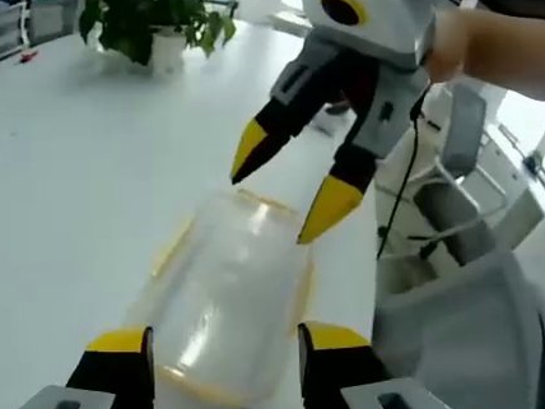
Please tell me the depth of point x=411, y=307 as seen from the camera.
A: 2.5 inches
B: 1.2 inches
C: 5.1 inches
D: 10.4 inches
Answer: D: 10.4 inches
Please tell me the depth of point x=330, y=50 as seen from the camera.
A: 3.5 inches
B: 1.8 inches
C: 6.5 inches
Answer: C: 6.5 inches
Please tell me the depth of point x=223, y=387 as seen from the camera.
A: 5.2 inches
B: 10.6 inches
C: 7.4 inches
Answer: C: 7.4 inches
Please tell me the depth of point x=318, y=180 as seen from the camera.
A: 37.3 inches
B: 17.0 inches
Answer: B: 17.0 inches
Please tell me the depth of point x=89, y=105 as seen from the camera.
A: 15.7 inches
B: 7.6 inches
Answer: A: 15.7 inches
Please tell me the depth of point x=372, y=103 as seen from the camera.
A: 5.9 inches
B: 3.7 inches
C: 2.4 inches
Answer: A: 5.9 inches
